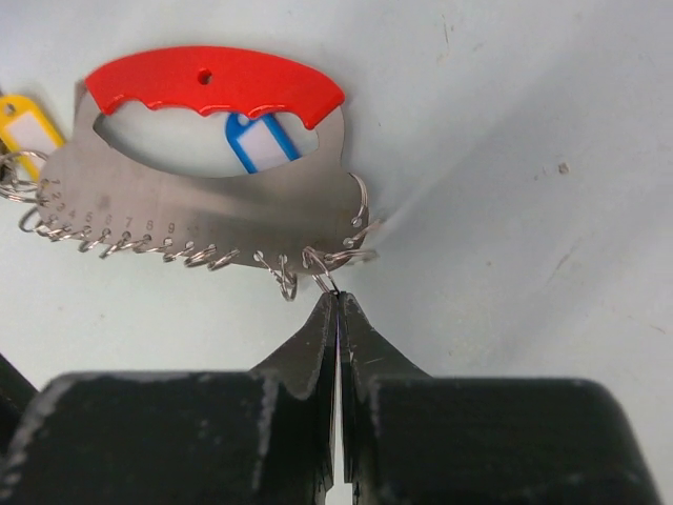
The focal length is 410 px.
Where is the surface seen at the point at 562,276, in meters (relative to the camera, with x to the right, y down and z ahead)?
(0.092, 0.009, 0.169)

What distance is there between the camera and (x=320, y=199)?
173mm

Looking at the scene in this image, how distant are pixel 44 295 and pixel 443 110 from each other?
0.21 meters

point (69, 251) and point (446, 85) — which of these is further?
point (69, 251)

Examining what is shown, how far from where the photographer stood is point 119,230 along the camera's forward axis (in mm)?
186

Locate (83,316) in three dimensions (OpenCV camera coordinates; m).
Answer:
(-0.129, 0.031, 0.204)

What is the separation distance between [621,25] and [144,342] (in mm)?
248

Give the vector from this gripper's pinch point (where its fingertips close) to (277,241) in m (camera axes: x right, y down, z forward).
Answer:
(-0.026, -0.023, 0.028)

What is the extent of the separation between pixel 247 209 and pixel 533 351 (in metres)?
0.14

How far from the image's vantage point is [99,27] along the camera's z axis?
7.46 inches

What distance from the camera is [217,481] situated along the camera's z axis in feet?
0.10

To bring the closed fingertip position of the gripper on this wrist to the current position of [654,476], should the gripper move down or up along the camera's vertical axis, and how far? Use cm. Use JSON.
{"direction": "down", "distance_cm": 7.6}

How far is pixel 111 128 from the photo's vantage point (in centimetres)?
19.3

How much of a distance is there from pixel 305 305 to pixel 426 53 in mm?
119

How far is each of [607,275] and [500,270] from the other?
1.68 inches

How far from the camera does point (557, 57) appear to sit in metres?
0.16

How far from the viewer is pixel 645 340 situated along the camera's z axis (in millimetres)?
167

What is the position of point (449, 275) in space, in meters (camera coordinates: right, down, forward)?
(0.046, 0.009, 0.176)

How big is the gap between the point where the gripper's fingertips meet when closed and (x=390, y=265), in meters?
0.04

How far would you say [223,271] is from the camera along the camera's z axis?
18.9 centimetres

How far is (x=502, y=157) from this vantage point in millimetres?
169

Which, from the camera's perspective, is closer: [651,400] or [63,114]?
[651,400]

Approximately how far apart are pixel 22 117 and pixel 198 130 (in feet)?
0.28

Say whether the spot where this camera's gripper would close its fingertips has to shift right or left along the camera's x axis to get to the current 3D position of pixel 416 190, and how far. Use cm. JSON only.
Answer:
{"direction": "right", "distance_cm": 3.3}
